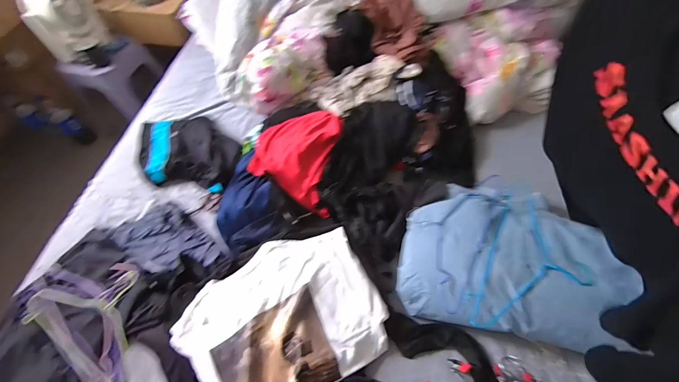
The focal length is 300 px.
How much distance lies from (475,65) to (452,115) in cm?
36.3

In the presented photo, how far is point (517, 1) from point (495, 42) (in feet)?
0.516

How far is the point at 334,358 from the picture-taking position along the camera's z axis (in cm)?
70.9

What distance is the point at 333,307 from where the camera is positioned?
0.762 m

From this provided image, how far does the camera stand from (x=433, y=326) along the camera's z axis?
30.88 inches

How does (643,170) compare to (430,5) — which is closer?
(643,170)

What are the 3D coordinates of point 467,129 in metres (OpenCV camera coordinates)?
(0.457, -0.220, 1.064)

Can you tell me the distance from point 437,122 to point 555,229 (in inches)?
19.88

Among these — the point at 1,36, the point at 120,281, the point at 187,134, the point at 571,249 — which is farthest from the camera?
the point at 1,36

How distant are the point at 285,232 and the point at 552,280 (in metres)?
0.675

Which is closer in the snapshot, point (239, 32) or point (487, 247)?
point (487, 247)

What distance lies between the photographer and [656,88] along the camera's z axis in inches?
10.97

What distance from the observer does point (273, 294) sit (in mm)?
772

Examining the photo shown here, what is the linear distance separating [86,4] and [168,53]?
36.2 centimetres

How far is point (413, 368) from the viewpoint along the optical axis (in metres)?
0.734

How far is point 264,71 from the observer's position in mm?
1033

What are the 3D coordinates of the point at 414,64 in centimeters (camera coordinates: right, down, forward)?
(27.4, -46.7, 109.8)

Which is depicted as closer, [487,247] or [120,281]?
[487,247]

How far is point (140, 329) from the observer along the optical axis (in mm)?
793

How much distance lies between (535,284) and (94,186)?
140.7 cm

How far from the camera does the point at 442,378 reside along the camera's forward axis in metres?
0.729

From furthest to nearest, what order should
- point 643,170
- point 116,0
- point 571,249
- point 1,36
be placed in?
point 116,0
point 1,36
point 571,249
point 643,170

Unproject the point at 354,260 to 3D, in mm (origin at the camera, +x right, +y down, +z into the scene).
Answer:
(42, 189, 815)
